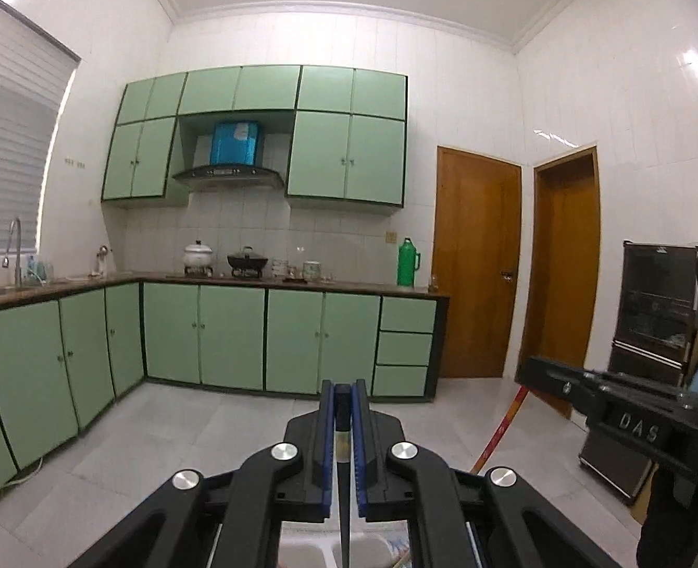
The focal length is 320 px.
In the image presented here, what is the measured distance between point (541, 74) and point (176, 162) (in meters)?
3.397

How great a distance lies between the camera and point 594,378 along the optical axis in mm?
118

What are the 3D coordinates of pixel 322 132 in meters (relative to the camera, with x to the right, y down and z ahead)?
(-0.180, -1.051, 2.039)

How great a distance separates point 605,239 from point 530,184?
3.624ft

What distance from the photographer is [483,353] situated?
276.3 centimetres

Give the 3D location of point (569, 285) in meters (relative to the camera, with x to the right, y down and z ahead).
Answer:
(1.843, -0.024, 2.219)

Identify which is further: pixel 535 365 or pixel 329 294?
pixel 329 294

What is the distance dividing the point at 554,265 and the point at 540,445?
1.623 m

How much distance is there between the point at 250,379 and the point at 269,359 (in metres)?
0.206

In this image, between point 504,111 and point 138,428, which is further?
point 504,111

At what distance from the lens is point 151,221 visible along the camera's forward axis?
2405 mm

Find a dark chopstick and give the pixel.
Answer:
(344,500)

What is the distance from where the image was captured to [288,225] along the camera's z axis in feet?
8.276

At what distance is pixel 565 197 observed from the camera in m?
2.270

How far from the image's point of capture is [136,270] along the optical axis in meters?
2.415

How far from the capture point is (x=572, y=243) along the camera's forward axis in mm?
2185

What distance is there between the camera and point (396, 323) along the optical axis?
2084 mm

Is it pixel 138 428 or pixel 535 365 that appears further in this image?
pixel 138 428
